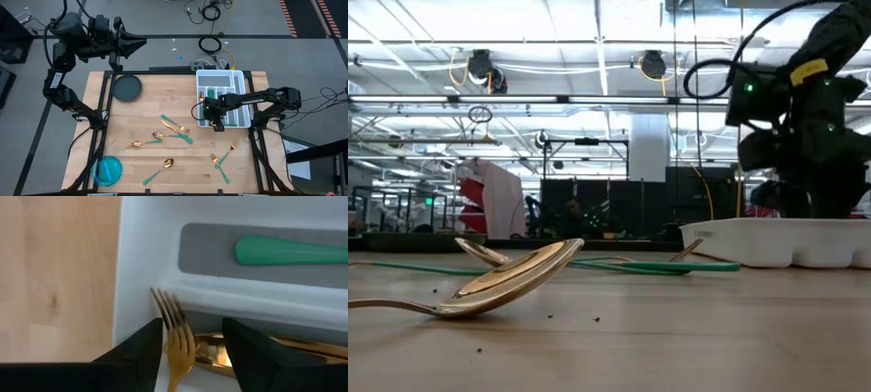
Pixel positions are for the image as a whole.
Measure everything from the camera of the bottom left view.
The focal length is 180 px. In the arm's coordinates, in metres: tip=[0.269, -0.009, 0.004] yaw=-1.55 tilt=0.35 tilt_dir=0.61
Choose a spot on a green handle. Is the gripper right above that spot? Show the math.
Green handle: pixel (293, 250)
Where the gripper would land: (192, 323)
Offset right in the image ~ 0.057 m
Offset up in the image ~ 0.044 m
Image right, in the arm's axes = (cos(yaw), sin(yaw)) = (cos(-1.55), sin(-1.55)) = (0.021, -1.000)
Image up, in the arm's axes = (-sin(yaw), cos(yaw)) = (1.000, 0.021)
Move = offset right * image right + offset up * image up = 0.057 * (0.021, -1.000) + 0.044 * (1.000, 0.021) = (0.045, -0.056) m
New position = tip + move = (0.269, -0.009) + (0.045, -0.056) = (0.314, -0.065) m
Distance to move = sqrt(0.045**2 + (-0.056)**2) = 0.072 m
Lined up (within 0.02 m)? 0.072 >= 0.02, so no
